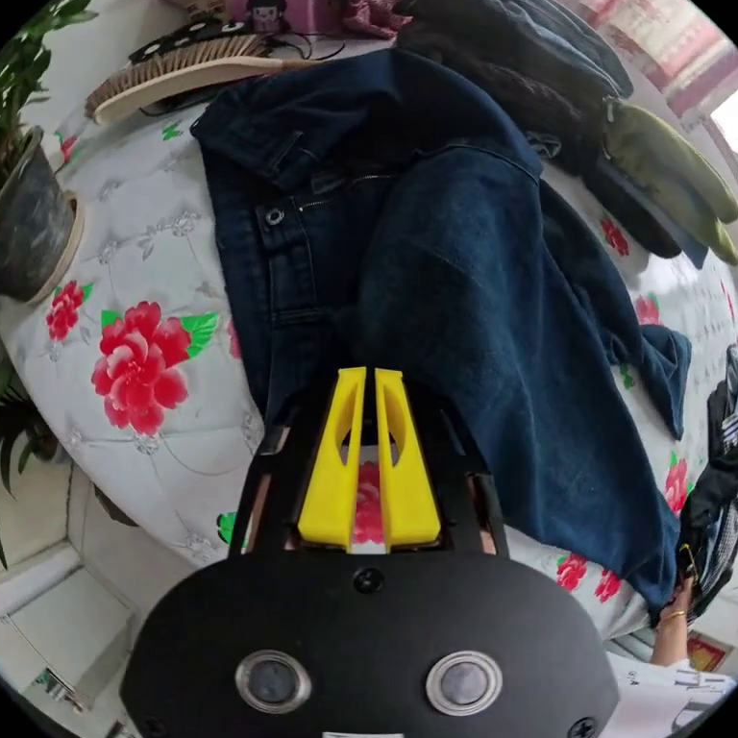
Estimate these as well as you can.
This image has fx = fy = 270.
* **sensor-to-spot at (x=134, y=374) distance:** 21.8 centimeters.
* **the spot at (x=425, y=158) distance from lens:** 20.2 centimeters.
* **the spot at (x=467, y=159) depth value:** 17.3 centimeters.
* **measured depth of the spot at (x=157, y=499):** 20.4 centimeters.
* **straight-line distance the spot at (x=425, y=158) to the spot at (x=157, y=499):** 41.9 centimeters.
* **the spot at (x=223, y=482) camera range:** 21.8 centimeters.
* **lens-to-spot at (x=446, y=240) distance:** 16.4 centimeters.
* **depth at the spot at (x=176, y=190):** 24.3 centimeters.
